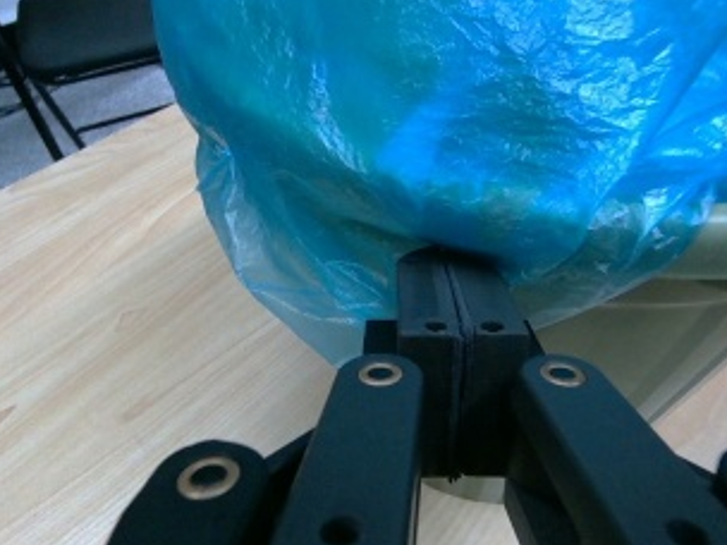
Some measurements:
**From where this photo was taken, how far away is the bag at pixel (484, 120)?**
0.117 meters

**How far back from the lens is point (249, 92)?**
0.110 meters

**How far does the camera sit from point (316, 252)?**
0.127 meters

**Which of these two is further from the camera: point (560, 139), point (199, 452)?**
point (560, 139)

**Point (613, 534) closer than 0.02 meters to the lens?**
nope

